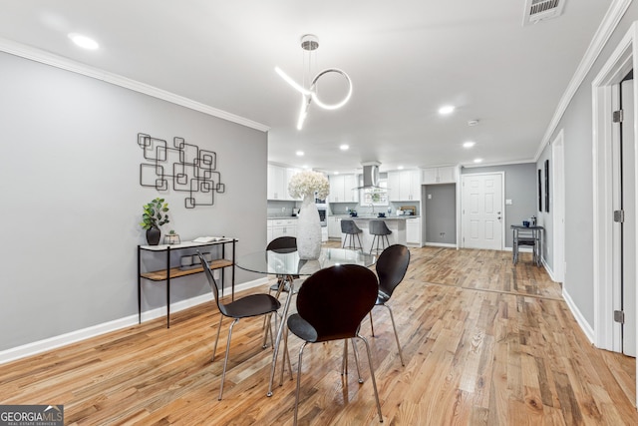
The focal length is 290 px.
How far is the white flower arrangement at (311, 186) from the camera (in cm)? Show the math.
Edges: (288, 184), (329, 184)
Actual size ≈ 32.5 cm
Apparent size = 329 - 288 = 41 px
Depth = focal length * actual size / apparent size = 290 * 32.5 / 41 = 229.9 cm
